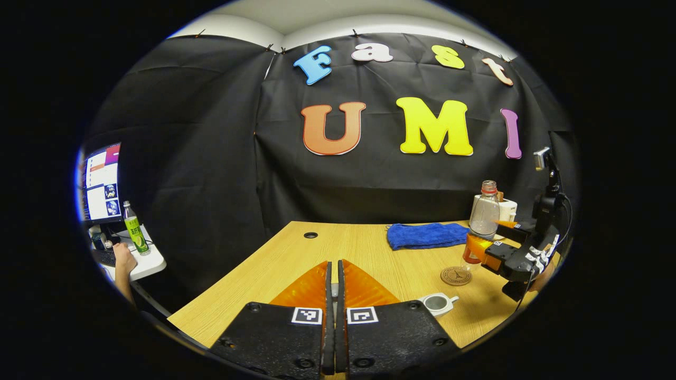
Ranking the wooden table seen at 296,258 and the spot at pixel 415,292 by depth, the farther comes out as the wooden table seen at 296,258.
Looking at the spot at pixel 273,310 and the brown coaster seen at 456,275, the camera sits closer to the spot at pixel 273,310.
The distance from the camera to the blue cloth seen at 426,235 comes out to 499 millimetres.
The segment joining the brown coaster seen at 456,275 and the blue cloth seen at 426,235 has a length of 223 millimetres.
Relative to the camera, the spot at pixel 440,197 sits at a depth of 609 millimetres.
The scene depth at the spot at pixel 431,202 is 626 millimetres.
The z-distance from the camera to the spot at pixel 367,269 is 384 millimetres.
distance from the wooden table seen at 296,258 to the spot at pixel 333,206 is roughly 354 millimetres
